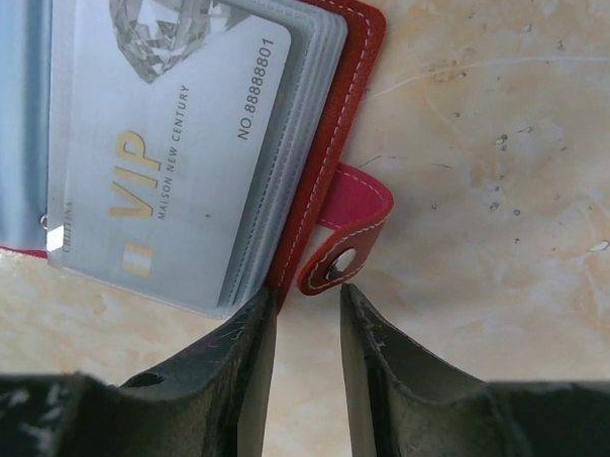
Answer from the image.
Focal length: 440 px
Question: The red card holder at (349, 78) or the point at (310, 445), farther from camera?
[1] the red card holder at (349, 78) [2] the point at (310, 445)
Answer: 2

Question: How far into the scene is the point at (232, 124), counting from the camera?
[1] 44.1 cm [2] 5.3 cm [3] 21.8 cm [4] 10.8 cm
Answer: 4

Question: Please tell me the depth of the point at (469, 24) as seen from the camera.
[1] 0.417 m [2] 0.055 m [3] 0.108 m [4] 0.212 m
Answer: 3

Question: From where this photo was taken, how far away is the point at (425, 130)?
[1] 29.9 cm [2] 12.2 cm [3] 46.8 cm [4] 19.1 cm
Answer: 2

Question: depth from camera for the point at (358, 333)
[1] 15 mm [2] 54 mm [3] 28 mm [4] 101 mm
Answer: 4

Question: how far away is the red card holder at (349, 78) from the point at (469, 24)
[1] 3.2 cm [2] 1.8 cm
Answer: 1

